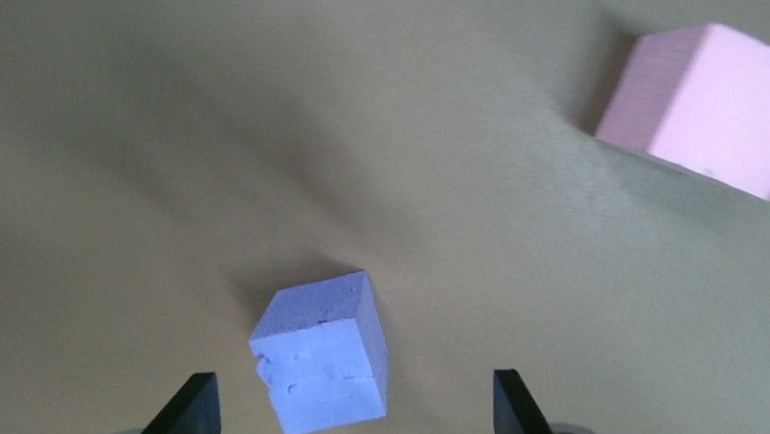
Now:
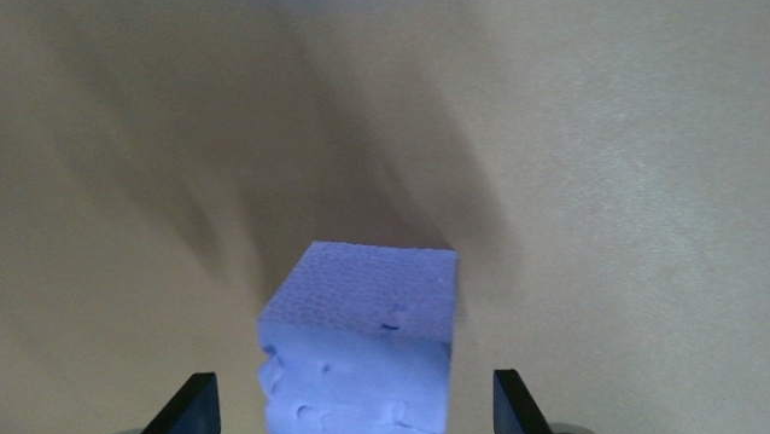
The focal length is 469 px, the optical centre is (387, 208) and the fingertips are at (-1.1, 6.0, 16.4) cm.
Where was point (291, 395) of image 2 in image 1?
[281, 380]
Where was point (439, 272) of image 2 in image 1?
[353, 285]
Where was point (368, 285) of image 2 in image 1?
[311, 304]
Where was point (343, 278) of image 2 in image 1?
[296, 305]
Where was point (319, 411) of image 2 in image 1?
[300, 385]
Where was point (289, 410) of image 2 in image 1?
[282, 390]
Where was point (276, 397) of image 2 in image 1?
[273, 384]
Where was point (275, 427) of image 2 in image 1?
[278, 404]
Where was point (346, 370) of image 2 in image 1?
[306, 354]
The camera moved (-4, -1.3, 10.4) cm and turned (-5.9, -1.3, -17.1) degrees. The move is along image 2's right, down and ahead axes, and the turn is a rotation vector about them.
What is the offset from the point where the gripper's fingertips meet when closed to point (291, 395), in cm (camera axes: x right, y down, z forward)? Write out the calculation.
Match in image 1: (281, 380)
Lens distortion: small
Without the rotation = (281, 380) rotated by (5.9, 1.3, 17.1) degrees = (258, 291)
Parallax in y = 291 - 395 = -104 px
Pixels from centre = 291 - 208 = 83 px
Depth = (focal length × move down - pixels from centre × move ahead) / parallax = (469 × (-1.3) - 83 × 10.4) / (-104) = (-609.7 - 863.2) / (-104) = -1472.9 / (-104) = 14.2 cm
Right of the camera = (x - centre x) × depth / focal length = (291 - 387) × 14.2 / 469 = -2.9 cm
Down from the camera = (y - centre y) × depth / focal length = (395 - 208) × 14.2 / 469 = 5.7 cm
Offset = (right, down, depth) - fingertips = (-2.9, 5.7, 14.2) - (-1.1, 6.0, 16.4) = (-1.8, -0.3, -2.2) cm
Between the fingers? yes
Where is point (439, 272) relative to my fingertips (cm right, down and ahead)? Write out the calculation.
Match in image 1: (353, 285)
Lens distortion: small
Without the rotation = (353, 285) rotated by (5.9, 1.3, 17.1) degrees = (350, 225)
Parallax in x = 350 - 439 = -89 px
Pixels from centre = 350 - 387 = -37 px
Depth = (focal length × move right - pixels from centre × move ahead) / parallax = (469 × (-4) - (-37) × 10.4) / (-89) = (-1876 - (-384.8)) / (-89) = -1491.2 / (-89) = 16.8 cm
Right of the camera = (x - centre x) × depth / focal length = (439 - 387) × 16.8 / 469 = 1.9 cm
Down from the camera = (y - centre y) × depth / focal length = (272 - 208) × 16.8 / 469 = 2.3 cm
Offset = (right, down, depth) - fingertips = (1.9, 2.3, 16.8) - (-1.1, 6.0, 16.4) = (3.0, -3.7, 0.4) cm
Between the fingers? no
